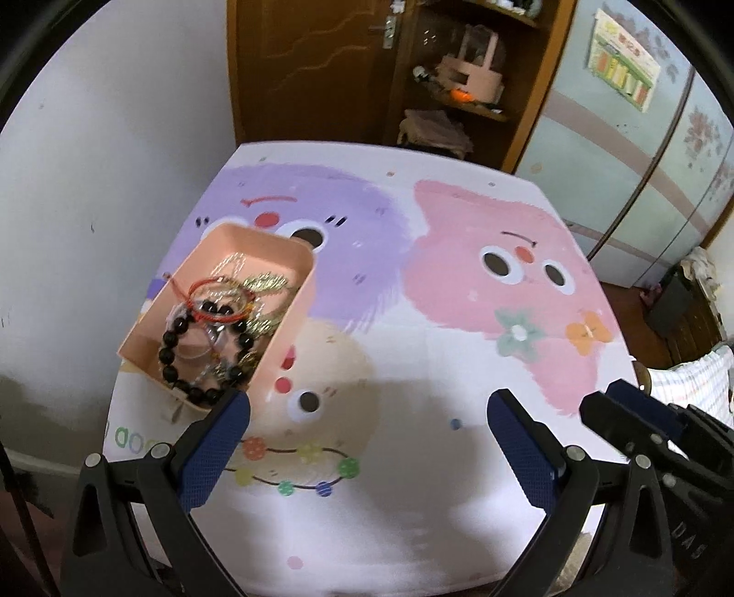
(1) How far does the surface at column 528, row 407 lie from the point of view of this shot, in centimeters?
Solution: 24 cm
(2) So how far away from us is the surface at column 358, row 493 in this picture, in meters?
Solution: 0.19 m
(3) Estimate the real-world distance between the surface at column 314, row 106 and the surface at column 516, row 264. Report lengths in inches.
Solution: 55 in
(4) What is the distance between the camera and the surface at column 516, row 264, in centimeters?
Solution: 35 cm
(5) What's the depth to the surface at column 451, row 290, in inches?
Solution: 12 in
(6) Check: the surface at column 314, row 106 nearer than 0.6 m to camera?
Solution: no
